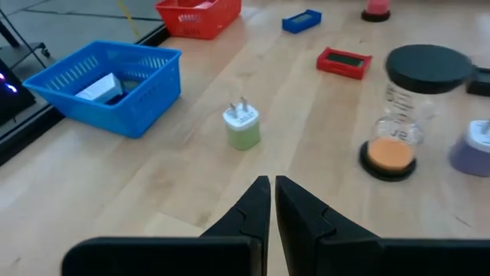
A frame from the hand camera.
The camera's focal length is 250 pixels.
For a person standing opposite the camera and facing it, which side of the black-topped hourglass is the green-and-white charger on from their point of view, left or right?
Right.
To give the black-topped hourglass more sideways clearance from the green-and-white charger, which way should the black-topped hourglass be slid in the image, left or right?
Right.
